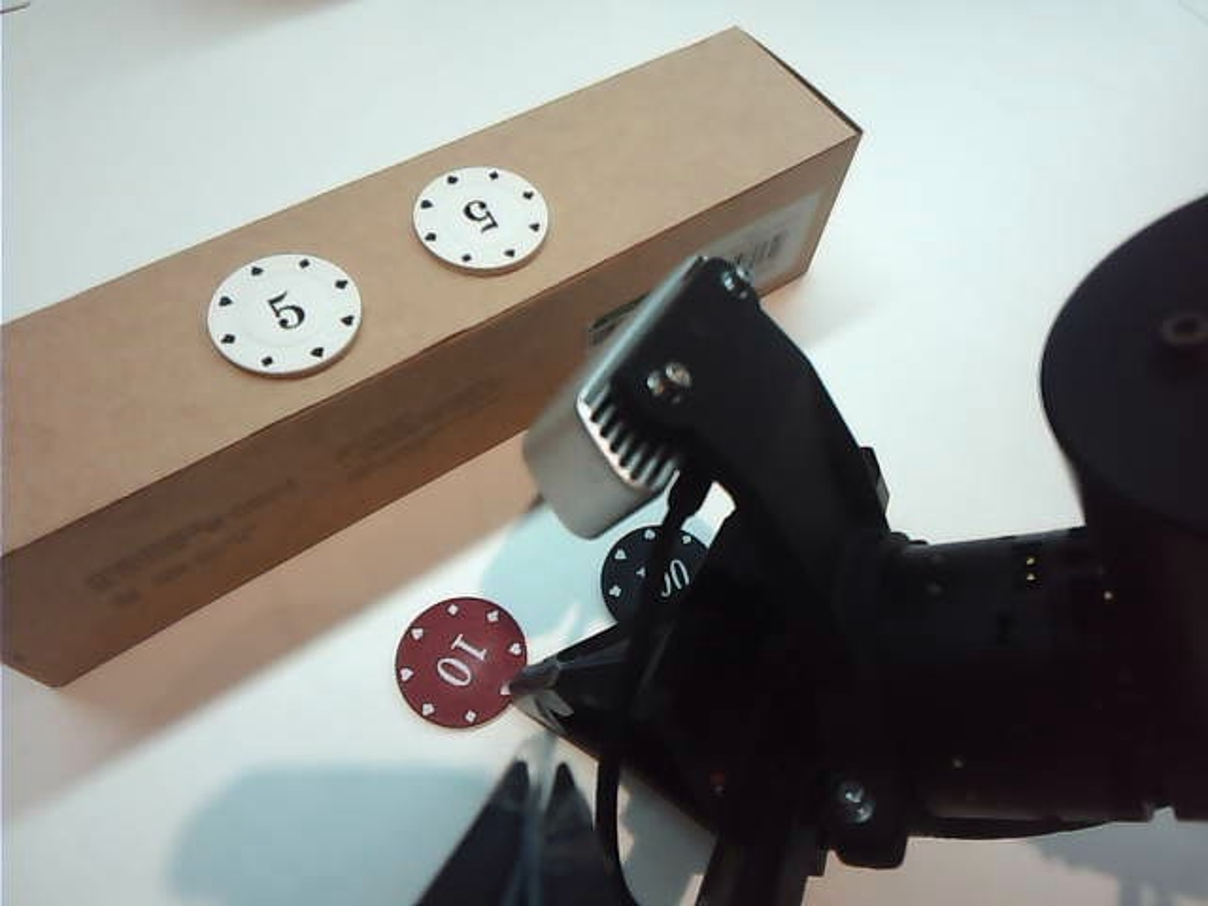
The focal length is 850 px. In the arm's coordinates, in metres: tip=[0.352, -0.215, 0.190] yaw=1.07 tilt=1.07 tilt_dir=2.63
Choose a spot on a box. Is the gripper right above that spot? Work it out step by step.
Box: pixel (170, 472)
Where the gripper would land: below the image
Gap right in the image ≈ -0.096 m
Gap up in the image ≈ 0.086 m
Image right, in the arm's axes = (cos(yaw), sin(yaw)) = (cos(1.07), sin(1.07)) = (0.480, 0.877)
Image up, in the arm's axes = (-sin(yaw), cos(yaw)) = (-0.877, 0.480)
Move = gap right × image right + gap up × image up = -0.096 × (0.480, 0.877) + 0.086 × (-0.877, 0.480) = (-0.122, -0.043) m
Target = tip + move = (0.352, -0.215) + (-0.122, -0.043) = (0.230, -0.258) m
Length of the move = √((-0.122)² + (-0.043)²) = 0.129 m
Lined up (within 0.02 m)? 0.129 ≥ 0.02, so no
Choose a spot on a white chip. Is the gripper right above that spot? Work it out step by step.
White chip: pixel (287, 310)
Where the gripper would land: below the image
Gap right in the image ≈ -0.078 m
Gap up in the image ≈ 0.134 m
Image right, in the arm's axes = (cos(yaw), sin(yaw)) = (cos(1.07), sin(1.07)) = (0.480, 0.877)
Image up, in the arm's axes = (-sin(yaw), cos(yaw)) = (-0.877, 0.480)
Move = gap right × image right + gap up × image up = -0.078 × (0.480, 0.877) + 0.134 × (-0.877, 0.480) = (-0.155, -0.004) m
Target = tip + move = (0.352, -0.215) + (-0.155, -0.004) = (0.197, -0.219) m
Length of the move = √((-0.155)² + (-0.004)²) = 0.155 m
Lined up (within 0.02 m)? 0.155 ≥ 0.02, so no
